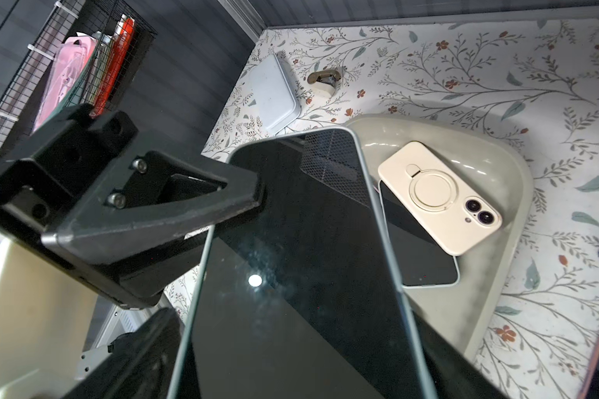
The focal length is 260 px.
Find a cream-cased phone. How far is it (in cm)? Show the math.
Pixel: (444, 204)
Edges: (415, 218), (459, 177)
Apparent size = sqrt((459 - 415)^2 + (218 - 177)^2) = 60 px
True size ≈ 7.6 cm
Distance = focal length * true size / apparent size = 260 * 7.6 / 60 = 32.9 cm
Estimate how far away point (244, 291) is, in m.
0.094
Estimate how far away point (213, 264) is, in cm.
10.4
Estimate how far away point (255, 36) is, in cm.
80.0
